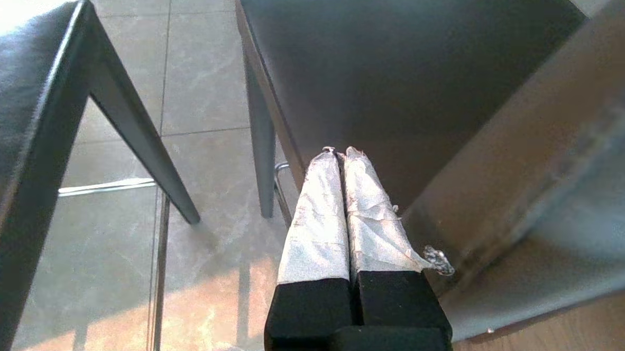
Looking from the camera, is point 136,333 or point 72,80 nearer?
point 72,80

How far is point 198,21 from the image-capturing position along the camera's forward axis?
1.351 m

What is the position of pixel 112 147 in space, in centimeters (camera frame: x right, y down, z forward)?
(-58.3, -8.2, 98.2)

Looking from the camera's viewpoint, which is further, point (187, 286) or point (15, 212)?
point (187, 286)

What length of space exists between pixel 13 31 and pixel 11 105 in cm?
11.0

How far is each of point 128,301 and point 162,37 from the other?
3.238ft

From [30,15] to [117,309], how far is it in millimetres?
619

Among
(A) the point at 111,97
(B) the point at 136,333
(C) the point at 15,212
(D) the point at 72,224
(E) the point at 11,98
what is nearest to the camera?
(C) the point at 15,212

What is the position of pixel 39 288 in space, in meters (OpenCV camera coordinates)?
(-0.619, 0.258, 0.752)

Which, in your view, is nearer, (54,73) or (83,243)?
(54,73)

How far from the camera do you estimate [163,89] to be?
3.711 feet

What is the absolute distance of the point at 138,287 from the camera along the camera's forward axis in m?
0.770

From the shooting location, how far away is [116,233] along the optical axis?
32.98 inches

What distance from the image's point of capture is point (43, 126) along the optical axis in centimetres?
27.9

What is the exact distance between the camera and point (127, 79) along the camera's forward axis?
476 mm

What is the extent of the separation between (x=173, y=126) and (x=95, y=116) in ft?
0.818

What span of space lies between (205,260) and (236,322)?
0.546ft

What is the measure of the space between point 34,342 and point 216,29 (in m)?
1.140

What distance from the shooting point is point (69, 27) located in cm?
35.1

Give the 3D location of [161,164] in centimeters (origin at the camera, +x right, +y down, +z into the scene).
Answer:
(-27.7, -2.0, 61.9)

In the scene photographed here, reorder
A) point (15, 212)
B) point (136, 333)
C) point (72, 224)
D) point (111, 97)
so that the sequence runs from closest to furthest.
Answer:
point (15, 212), point (111, 97), point (136, 333), point (72, 224)

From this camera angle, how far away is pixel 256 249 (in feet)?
2.766

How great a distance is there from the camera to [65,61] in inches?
12.73
